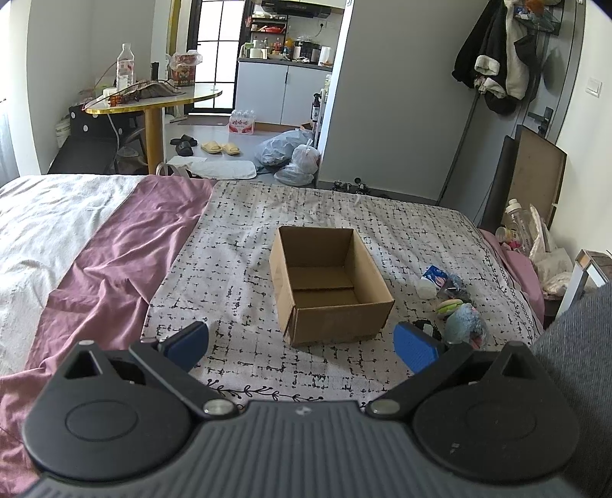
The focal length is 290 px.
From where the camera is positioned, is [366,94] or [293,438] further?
[366,94]

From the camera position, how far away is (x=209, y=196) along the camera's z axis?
776 millimetres

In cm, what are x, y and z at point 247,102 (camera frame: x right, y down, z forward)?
(-55.0, -153.0, 251.8)

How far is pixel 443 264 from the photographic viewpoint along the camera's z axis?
2.269 ft

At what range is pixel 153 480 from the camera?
0.04 meters

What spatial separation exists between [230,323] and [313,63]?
2.81 metres

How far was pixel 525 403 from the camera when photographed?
48 mm

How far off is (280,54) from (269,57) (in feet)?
0.46

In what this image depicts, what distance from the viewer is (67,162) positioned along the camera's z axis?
0.96 m

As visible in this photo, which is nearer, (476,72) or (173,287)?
(173,287)

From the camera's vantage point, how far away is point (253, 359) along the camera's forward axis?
411 millimetres

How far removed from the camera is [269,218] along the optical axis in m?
0.73

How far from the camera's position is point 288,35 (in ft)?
7.82

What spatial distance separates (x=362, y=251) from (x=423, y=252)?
0.29 metres

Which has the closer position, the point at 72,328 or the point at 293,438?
the point at 293,438

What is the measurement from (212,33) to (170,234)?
304.3cm

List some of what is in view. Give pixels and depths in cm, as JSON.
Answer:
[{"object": "patterned bedspread", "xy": [245, 269], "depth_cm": 56.5}]

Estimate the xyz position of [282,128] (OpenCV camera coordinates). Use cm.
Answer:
(-20.5, -128.5, 266.8)
